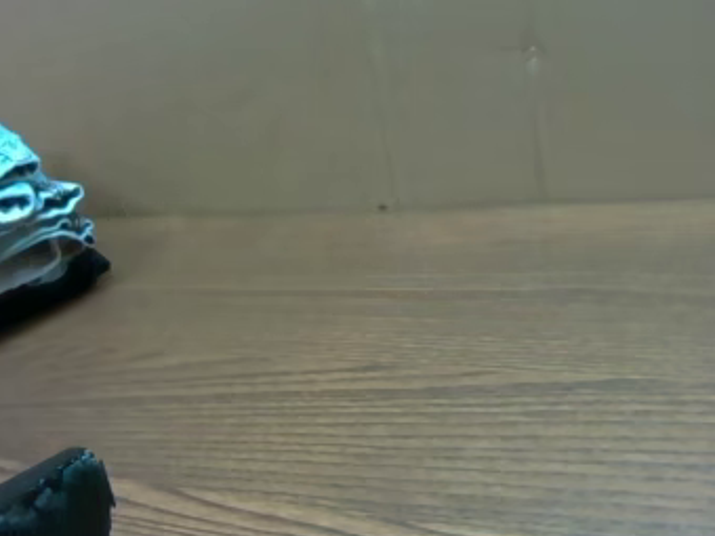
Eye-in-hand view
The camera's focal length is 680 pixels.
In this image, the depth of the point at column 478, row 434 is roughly 38.0 centimeters.
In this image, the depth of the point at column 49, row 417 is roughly 49.6 centimeters.
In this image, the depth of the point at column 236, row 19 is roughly 67.3 centimeters.
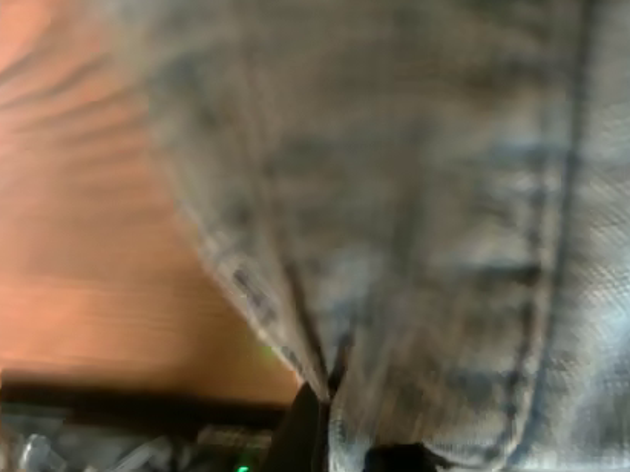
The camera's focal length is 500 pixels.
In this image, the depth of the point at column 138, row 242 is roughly 20.1 centimeters.
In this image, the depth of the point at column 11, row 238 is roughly 21.2 centimeters.
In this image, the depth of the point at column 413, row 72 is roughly 13.6 centimeters.
